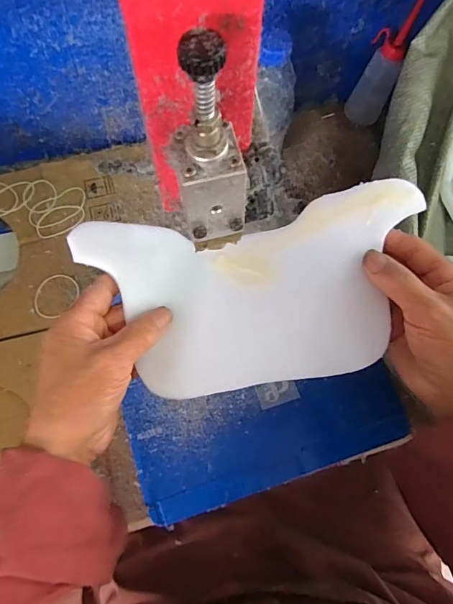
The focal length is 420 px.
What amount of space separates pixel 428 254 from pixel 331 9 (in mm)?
374

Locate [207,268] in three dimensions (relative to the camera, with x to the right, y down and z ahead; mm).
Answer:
(-15, -26, 325)

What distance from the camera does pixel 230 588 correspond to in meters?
0.484

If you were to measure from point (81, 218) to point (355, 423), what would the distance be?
1.416 ft

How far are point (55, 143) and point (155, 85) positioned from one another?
46.0 cm

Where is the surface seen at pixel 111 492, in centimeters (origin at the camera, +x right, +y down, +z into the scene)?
(-12.2, 20.1, 44.6)

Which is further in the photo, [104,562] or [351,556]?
[351,556]

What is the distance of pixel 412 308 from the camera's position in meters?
0.290

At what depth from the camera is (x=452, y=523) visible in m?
0.288

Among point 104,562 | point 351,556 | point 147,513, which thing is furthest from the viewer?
point 351,556

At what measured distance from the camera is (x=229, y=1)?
0.170 m

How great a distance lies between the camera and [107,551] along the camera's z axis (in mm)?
273

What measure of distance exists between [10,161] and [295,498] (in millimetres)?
600

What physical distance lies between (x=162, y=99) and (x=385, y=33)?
1.590 feet

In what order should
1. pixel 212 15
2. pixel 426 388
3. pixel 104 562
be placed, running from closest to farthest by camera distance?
pixel 212 15, pixel 104 562, pixel 426 388

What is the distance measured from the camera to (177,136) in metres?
0.222

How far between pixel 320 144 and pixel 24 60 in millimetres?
393

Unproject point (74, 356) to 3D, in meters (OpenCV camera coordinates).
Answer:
(-0.097, 0.035, 0.271)

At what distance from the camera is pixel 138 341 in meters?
0.294

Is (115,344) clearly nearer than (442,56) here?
Yes

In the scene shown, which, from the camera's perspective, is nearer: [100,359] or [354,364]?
[100,359]

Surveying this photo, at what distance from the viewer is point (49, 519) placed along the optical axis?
0.239m

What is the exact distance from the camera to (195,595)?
1.590 feet
